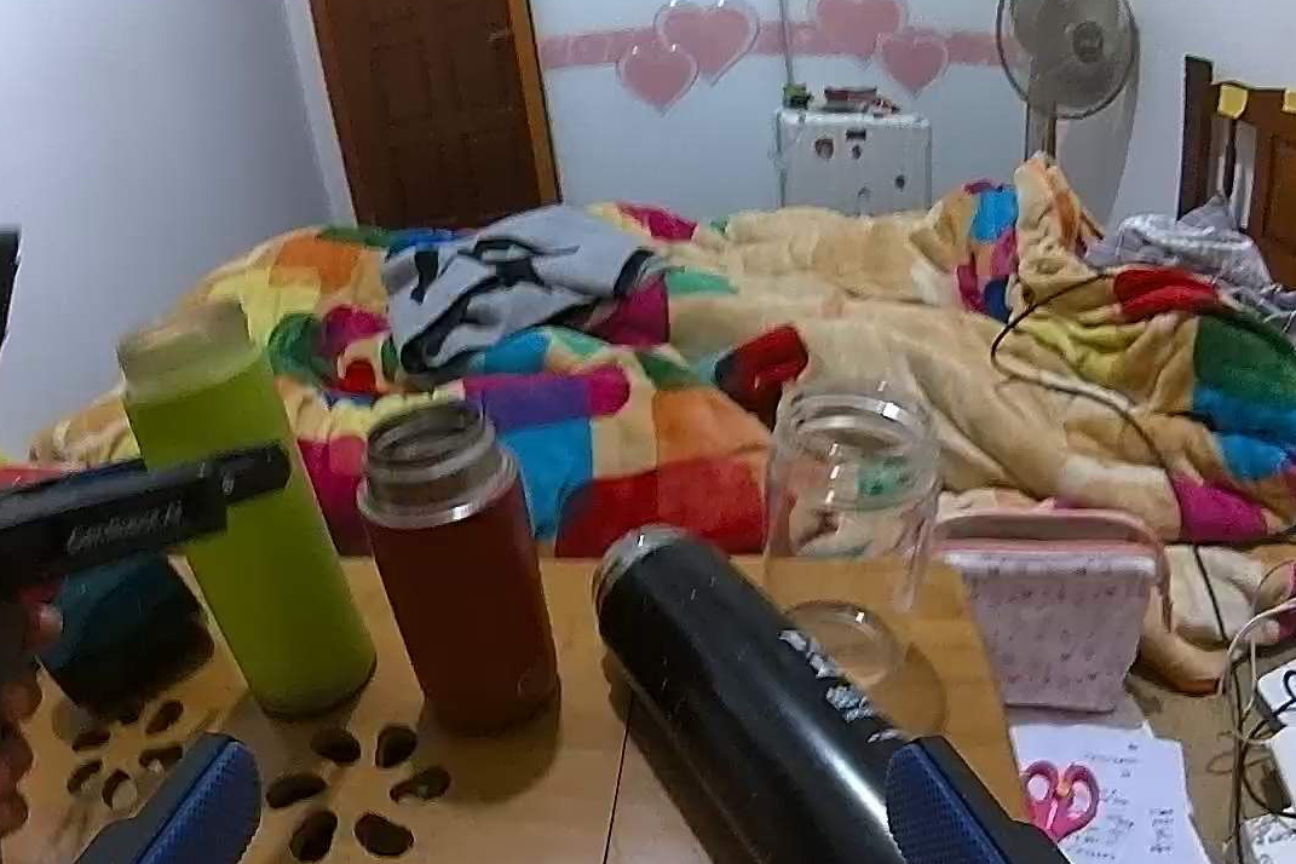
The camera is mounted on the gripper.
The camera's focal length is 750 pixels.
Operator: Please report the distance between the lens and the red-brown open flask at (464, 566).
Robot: about 25.7 cm
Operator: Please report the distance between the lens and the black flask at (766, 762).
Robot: about 21.7 cm
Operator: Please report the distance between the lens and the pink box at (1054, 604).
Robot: about 41.9 cm
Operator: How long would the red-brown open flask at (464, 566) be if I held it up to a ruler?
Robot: about 14.0 cm
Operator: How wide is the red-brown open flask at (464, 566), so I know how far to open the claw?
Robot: about 5.9 cm
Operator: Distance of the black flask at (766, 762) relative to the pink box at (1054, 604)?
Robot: about 33.3 cm
